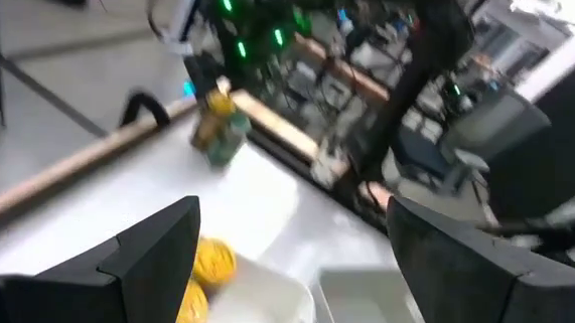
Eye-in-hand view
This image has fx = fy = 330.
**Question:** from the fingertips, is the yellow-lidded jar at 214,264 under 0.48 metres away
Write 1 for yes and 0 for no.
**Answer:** 1

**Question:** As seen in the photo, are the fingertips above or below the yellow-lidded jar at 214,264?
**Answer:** above

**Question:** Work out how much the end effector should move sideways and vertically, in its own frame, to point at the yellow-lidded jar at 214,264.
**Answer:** left: 0.063 metres and down: 0.160 metres

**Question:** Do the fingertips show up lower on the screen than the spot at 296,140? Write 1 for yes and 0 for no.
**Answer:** 1

